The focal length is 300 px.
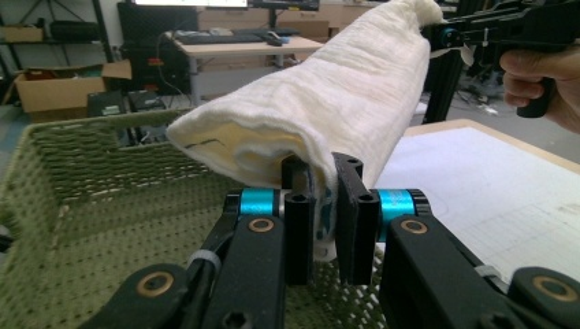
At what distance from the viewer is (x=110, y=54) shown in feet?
8.28

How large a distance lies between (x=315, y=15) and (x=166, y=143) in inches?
100.86

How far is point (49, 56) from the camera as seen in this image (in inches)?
99.88

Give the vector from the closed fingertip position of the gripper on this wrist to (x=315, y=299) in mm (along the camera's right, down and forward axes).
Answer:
(16, 132, 188)

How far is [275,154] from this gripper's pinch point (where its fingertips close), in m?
0.02

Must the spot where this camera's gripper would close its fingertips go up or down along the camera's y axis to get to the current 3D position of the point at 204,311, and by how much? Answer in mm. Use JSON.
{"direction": "down", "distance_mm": 21}

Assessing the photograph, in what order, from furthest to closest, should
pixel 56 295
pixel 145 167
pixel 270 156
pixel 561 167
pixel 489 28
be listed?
pixel 561 167 → pixel 145 167 → pixel 56 295 → pixel 489 28 → pixel 270 156

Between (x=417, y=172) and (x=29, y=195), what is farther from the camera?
(x=417, y=172)

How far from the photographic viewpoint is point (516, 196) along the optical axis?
1.624 feet

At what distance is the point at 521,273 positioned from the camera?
0.06 metres

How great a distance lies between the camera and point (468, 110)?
2.76 m

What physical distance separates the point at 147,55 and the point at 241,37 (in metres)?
1.22

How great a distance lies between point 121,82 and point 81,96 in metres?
0.31

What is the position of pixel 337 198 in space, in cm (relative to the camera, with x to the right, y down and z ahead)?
(1.5, 1.1, 9.4)

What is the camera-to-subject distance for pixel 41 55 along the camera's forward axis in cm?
251.8

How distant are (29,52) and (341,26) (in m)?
2.73

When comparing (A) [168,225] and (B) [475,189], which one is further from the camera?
(B) [475,189]

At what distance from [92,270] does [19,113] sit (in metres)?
2.68

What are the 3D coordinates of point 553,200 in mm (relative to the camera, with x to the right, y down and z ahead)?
(443, 63, 492)

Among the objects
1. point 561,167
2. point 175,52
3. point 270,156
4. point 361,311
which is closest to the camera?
point 270,156

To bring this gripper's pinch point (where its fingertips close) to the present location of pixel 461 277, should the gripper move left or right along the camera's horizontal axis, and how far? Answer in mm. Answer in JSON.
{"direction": "right", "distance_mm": 21}

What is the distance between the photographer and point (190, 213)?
394 mm

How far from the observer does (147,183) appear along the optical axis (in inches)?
16.98

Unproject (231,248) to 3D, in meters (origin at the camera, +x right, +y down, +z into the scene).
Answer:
(-0.012, 0.017, 0.061)

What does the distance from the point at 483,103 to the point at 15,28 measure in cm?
418.2

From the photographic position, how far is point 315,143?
0.10 meters
